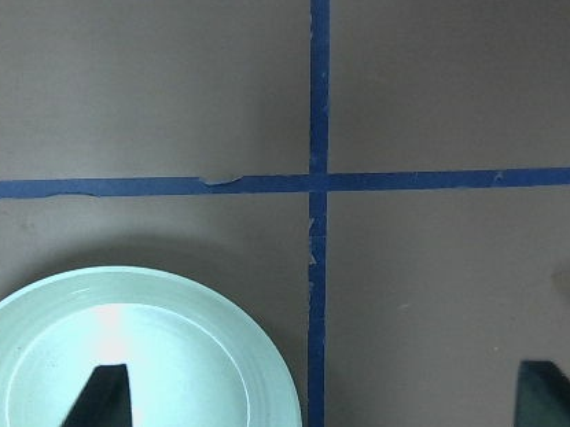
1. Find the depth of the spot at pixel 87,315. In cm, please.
Around 35 centimetres.
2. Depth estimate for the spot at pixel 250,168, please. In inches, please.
Depth: 14 inches.
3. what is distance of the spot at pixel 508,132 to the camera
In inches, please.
About 14 inches.
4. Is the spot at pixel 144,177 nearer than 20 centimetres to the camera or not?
No.
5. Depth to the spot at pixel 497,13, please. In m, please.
The depth is 0.34 metres.
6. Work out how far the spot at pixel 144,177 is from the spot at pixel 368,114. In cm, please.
approx 12 centimetres
